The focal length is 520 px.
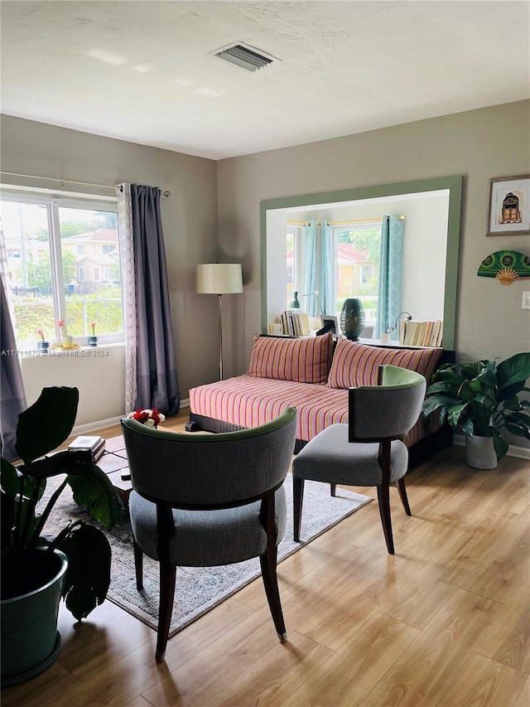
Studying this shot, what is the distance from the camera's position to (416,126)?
163 inches

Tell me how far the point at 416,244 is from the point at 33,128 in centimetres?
442

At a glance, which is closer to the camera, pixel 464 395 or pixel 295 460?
pixel 295 460

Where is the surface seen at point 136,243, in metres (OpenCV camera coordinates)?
(-1.17, -1.00, 4.70)

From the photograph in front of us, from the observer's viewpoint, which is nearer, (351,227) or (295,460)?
(295,460)

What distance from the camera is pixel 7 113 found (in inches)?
151

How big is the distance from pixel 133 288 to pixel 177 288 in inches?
26.3

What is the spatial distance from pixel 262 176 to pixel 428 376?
8.60 feet

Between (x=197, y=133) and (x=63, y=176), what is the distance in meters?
1.18

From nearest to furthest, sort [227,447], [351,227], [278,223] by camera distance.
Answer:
[227,447] → [278,223] → [351,227]

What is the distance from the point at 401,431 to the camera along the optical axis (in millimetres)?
2566

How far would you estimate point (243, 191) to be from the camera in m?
5.36

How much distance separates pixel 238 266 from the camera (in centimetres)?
519

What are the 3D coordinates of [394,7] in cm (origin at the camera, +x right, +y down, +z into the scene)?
(58, -154, 230)

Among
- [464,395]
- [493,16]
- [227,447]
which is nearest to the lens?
[227,447]

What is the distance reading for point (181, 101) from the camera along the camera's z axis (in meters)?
3.60

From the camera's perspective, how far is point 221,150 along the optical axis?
5082mm

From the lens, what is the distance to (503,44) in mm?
2697

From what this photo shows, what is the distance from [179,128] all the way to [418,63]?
2073 mm

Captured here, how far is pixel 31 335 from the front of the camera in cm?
432

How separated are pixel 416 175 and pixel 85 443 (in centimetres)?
323

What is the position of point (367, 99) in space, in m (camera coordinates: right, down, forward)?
(0.71, -1.76, 3.58)

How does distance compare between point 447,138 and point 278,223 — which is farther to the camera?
point 278,223
